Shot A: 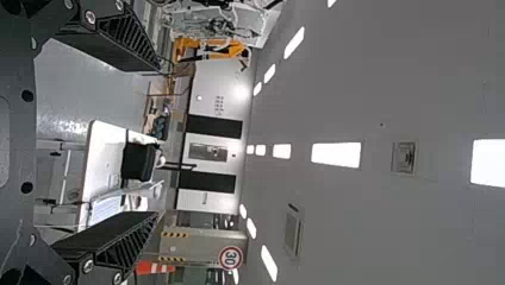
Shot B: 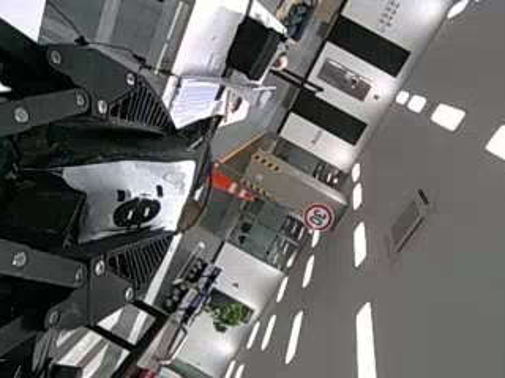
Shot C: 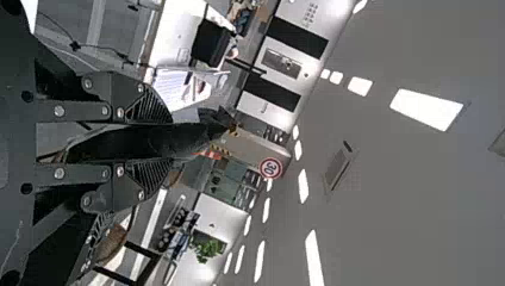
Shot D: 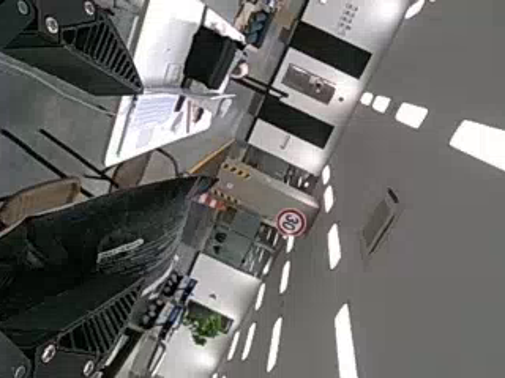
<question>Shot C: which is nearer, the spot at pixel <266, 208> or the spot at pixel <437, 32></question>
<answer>spot at pixel <437, 32></answer>
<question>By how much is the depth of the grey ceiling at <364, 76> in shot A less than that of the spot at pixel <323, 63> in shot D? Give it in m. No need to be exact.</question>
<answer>6.0</answer>
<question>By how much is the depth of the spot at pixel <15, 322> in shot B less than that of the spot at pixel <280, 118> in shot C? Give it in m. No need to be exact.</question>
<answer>9.5</answer>
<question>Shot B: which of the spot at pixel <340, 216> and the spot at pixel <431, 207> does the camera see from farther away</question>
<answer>spot at pixel <340, 216></answer>
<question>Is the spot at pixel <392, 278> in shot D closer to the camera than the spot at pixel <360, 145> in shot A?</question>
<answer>No</answer>
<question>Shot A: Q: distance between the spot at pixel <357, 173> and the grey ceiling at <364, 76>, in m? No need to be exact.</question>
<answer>1.1</answer>
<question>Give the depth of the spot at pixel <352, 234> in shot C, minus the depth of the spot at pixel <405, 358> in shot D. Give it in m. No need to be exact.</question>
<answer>0.4</answer>
